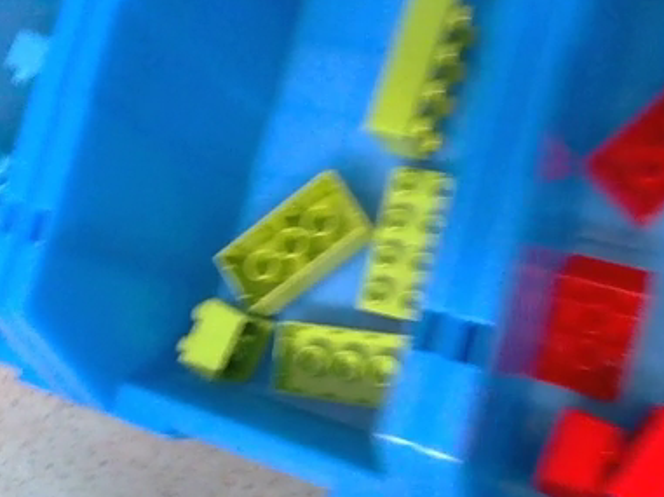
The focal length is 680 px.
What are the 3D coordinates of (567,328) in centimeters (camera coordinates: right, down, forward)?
(8.7, 3.0, 24.9)

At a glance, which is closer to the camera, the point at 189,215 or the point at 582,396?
the point at 582,396

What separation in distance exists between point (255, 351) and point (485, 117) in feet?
0.55

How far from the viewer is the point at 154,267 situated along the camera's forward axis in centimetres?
28.7

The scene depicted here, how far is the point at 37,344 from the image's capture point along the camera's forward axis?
0.811 feet

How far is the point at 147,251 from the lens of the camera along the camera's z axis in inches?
11.07

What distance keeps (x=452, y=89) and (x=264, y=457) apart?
0.570 feet

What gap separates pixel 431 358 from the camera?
0.18 metres

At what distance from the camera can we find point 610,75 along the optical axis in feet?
0.86

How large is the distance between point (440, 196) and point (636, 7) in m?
0.11

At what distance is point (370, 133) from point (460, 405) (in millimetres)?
149

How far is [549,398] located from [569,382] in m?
0.01

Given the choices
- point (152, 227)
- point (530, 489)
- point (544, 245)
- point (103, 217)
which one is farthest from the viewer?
point (152, 227)

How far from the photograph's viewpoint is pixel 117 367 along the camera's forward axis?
0.28 m

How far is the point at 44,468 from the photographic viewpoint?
1.159 feet

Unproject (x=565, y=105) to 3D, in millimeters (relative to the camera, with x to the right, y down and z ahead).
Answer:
(67, -41, 196)

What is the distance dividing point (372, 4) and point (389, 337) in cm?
16.0

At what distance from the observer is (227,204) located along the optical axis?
12.76 inches

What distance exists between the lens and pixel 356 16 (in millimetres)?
335

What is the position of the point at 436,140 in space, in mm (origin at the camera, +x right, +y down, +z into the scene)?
(45, -46, 296)

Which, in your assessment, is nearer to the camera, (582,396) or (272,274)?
(582,396)

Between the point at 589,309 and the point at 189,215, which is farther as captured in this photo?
the point at 189,215

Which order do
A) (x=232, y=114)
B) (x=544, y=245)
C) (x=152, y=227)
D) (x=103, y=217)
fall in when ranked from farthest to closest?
(x=232, y=114), (x=152, y=227), (x=103, y=217), (x=544, y=245)
